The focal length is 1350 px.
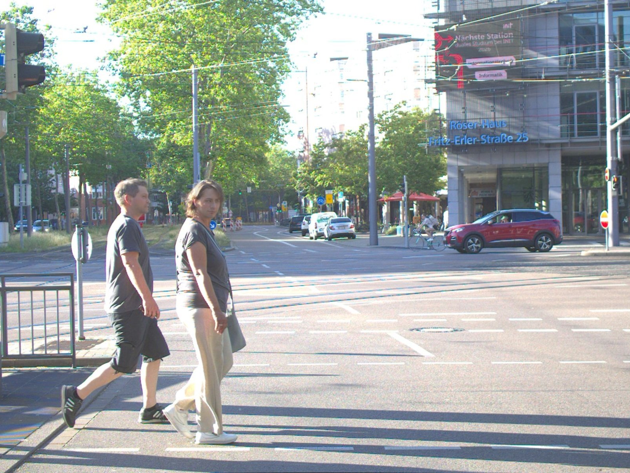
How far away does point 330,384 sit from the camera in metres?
12.3

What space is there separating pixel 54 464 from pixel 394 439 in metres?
2.34

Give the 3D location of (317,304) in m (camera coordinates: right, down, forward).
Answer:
(0.05, 1.21, 24.09)

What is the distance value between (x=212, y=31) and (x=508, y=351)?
196ft

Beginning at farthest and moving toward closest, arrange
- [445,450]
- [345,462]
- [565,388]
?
[565,388], [445,450], [345,462]

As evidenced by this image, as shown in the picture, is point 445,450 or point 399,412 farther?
point 399,412

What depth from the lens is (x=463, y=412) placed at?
34.9 ft

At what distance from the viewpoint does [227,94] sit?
6887cm

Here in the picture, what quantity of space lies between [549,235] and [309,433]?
41442mm

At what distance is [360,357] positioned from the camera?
14951 mm

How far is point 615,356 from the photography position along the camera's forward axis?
1478 cm

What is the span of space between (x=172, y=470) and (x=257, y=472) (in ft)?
1.70

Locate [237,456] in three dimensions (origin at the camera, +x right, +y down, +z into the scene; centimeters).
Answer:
(-50, 141, 873)

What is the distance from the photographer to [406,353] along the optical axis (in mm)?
15298

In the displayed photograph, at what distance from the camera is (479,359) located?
14629 millimetres

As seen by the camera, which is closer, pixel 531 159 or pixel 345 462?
pixel 345 462

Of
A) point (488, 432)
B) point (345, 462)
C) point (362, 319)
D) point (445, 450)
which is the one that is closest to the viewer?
point (345, 462)

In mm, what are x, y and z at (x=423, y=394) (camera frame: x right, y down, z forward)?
(949, 1373, 11838)

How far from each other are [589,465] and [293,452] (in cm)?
190

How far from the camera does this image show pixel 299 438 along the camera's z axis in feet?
31.1

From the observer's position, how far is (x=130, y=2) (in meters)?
75.5

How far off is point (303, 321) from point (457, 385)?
7.95m
